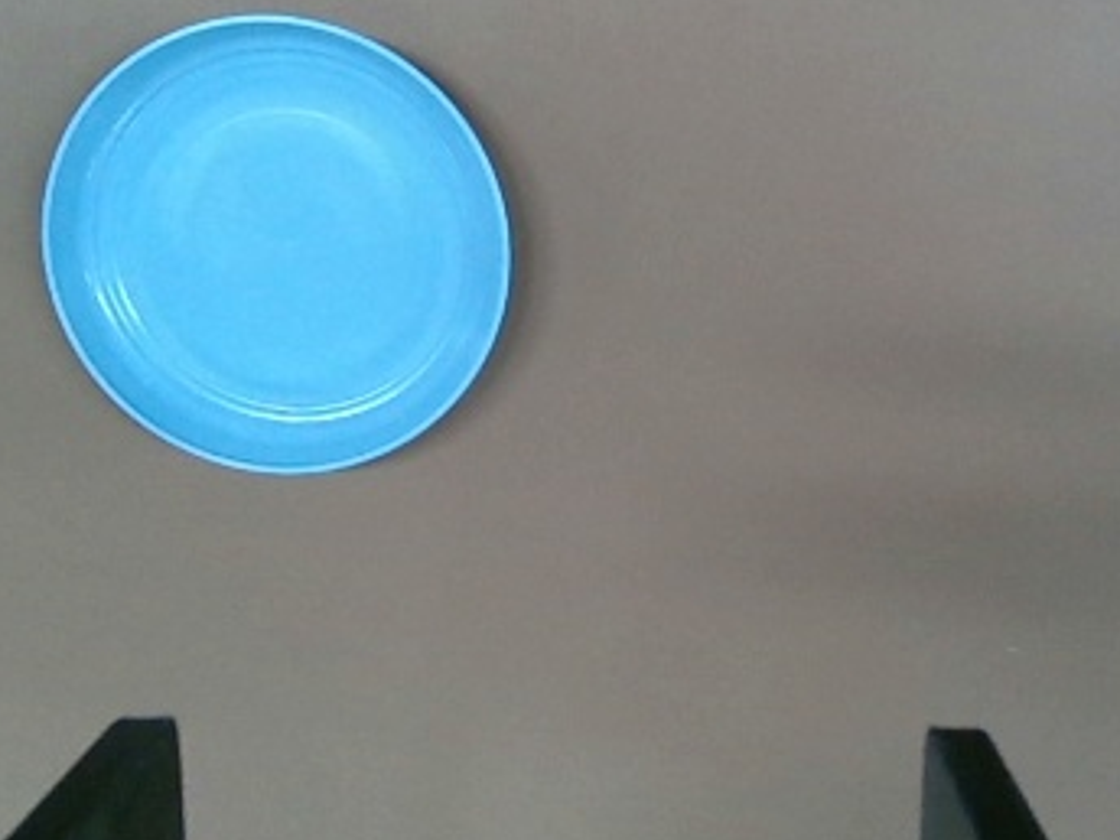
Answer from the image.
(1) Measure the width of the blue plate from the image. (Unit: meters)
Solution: Around 0.198 metres across.
